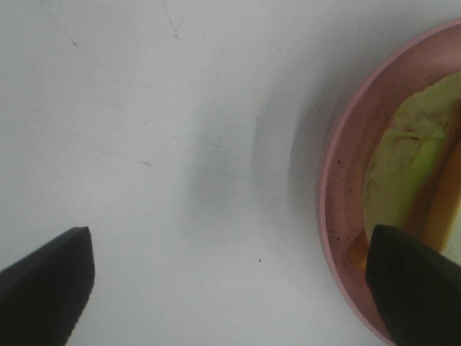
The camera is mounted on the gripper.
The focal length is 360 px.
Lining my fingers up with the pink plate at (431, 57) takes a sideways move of 12 cm right.
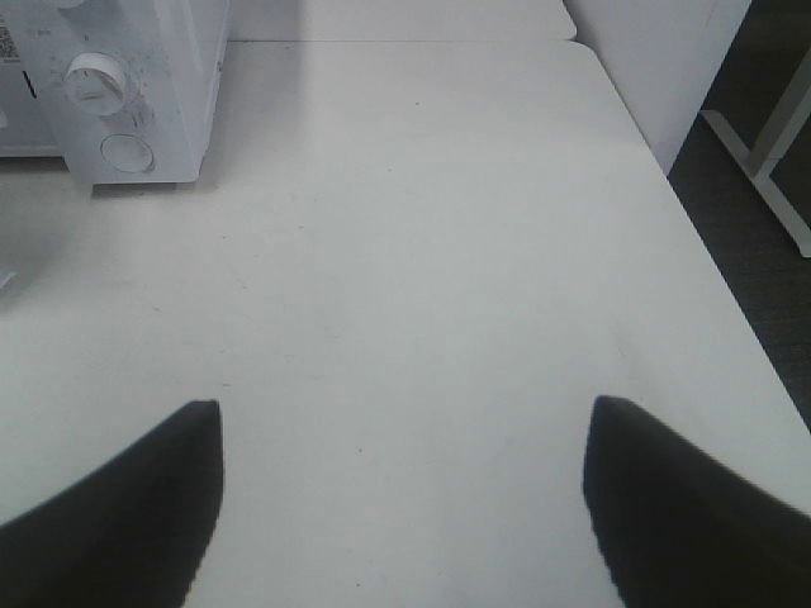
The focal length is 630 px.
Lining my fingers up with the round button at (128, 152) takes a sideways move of 20 cm left.
